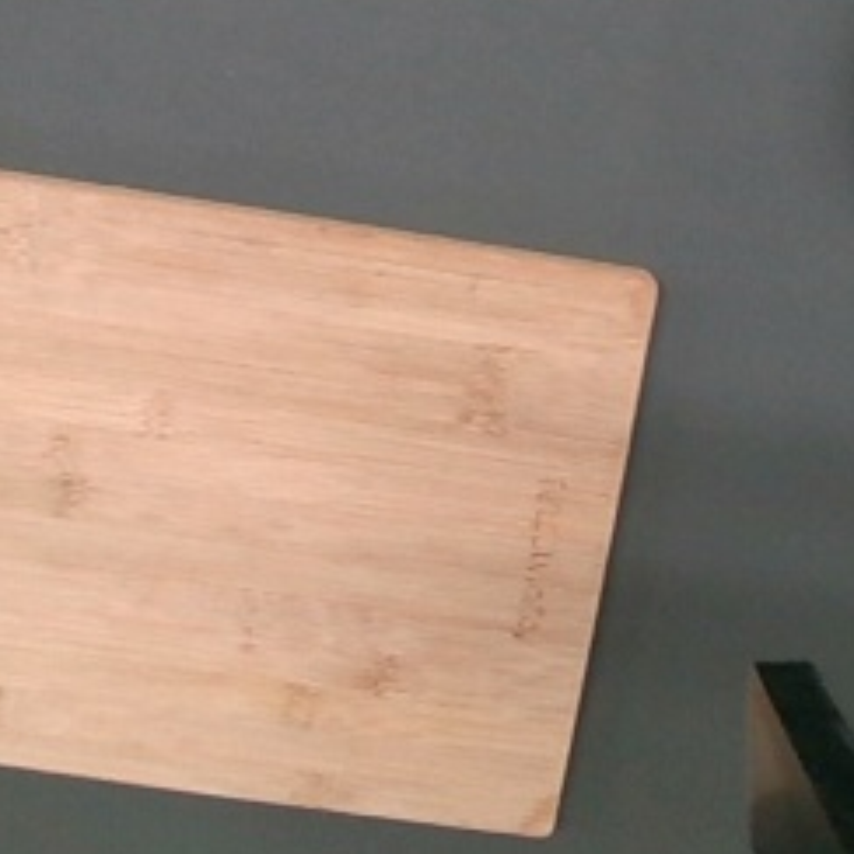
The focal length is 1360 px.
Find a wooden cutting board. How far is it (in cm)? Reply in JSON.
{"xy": [236, 498], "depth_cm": 52.7}
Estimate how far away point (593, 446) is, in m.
0.525
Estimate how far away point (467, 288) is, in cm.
51.3
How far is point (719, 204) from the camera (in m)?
0.520
